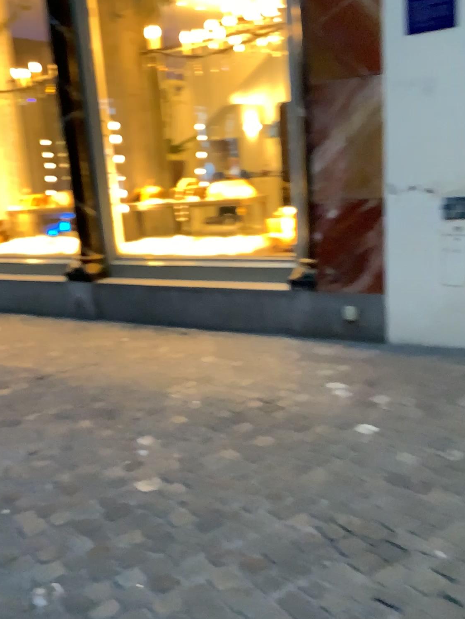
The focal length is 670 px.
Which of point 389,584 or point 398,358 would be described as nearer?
point 389,584

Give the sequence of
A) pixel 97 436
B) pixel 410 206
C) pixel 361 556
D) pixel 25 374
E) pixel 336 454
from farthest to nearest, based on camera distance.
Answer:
pixel 25 374 > pixel 410 206 > pixel 97 436 > pixel 336 454 > pixel 361 556

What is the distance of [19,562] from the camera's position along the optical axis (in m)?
2.21

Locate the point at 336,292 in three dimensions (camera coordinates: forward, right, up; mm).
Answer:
(4286, 659, 104)

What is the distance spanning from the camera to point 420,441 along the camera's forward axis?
2.82m

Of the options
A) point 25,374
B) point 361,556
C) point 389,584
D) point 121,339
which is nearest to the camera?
point 389,584

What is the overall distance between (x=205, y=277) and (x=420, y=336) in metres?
1.61

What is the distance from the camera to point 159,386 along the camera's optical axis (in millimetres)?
3758

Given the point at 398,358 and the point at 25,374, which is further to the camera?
the point at 25,374

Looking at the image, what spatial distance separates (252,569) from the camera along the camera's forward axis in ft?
6.79

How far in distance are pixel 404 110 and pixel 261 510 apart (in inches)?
97.5

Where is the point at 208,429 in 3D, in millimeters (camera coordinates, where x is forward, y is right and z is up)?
(3129, -111, -563)

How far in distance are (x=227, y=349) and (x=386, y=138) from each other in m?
1.62

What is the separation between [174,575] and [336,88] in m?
2.97

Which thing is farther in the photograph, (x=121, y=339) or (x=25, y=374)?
(x=121, y=339)

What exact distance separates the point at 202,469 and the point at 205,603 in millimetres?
838

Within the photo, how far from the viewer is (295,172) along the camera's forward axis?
14.0 feet

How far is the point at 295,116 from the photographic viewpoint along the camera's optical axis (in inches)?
165

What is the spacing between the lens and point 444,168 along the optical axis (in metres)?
3.77

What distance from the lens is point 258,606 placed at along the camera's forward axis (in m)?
1.90

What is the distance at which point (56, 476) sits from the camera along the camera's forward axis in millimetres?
2805

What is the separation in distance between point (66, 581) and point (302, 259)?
9.11 feet

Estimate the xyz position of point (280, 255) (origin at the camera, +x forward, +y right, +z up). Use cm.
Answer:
(470, 33, 38)
